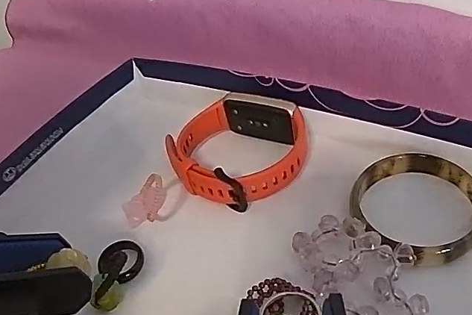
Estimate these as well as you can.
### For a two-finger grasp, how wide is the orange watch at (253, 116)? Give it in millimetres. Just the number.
68

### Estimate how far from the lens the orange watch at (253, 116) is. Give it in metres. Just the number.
0.235

